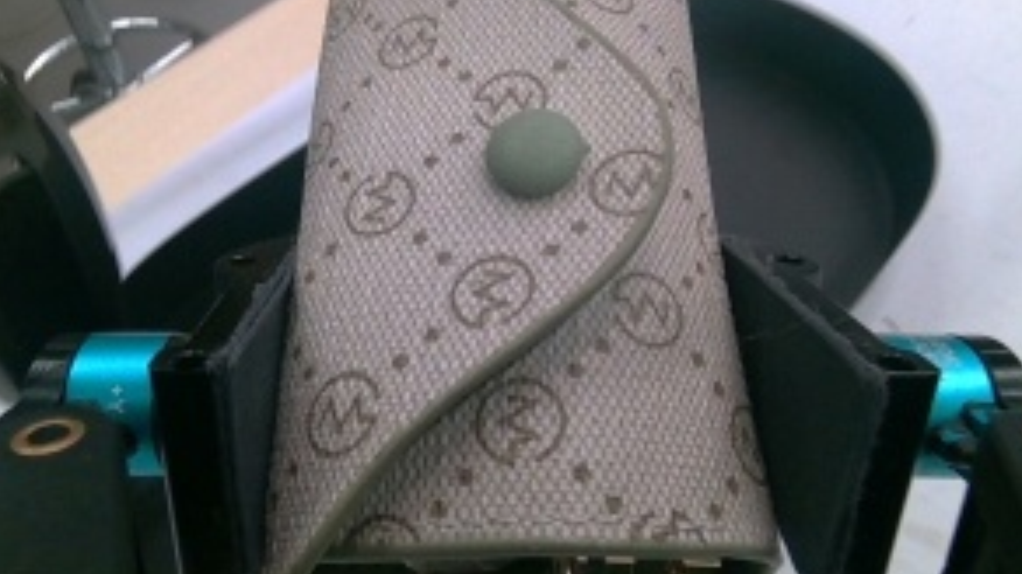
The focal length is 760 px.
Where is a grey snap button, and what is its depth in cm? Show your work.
Pixel: (537, 141)
Edge pixels: (495, 134), (577, 174)
Size in pixels = sqrt((577 - 495)^2 + (174 - 134)^2) = 91 px
True size ≈ 1.0 cm
Depth = focal length * true size / size in pixels = 760 * 1.0 / 91 = 8.4 cm
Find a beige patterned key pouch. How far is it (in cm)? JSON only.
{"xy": [516, 460], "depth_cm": 7.6}
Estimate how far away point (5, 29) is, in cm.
144.0
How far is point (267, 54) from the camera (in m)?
0.344
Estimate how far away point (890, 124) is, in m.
0.259
